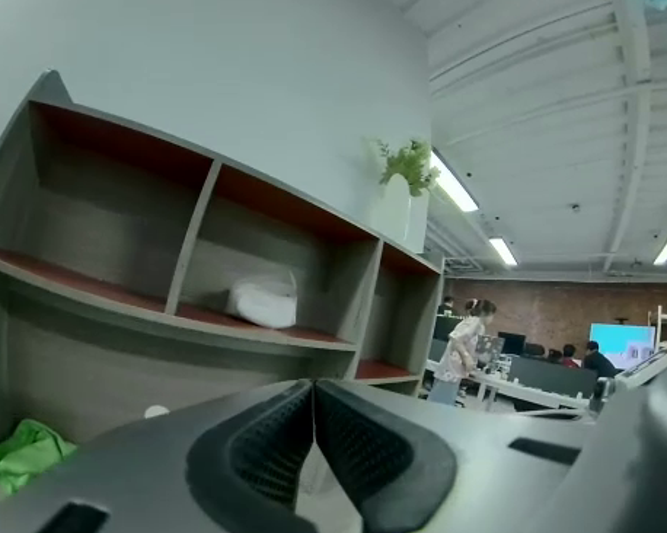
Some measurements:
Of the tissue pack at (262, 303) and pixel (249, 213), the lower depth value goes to the tissue pack at (262, 303).
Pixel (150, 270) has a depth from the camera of 293 millimeters.
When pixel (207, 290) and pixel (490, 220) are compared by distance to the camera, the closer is pixel (207, 290).
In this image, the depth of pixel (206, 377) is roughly 337 millimeters.
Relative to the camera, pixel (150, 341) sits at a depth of 284 millimeters.
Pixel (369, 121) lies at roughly 604 millimeters from the camera.
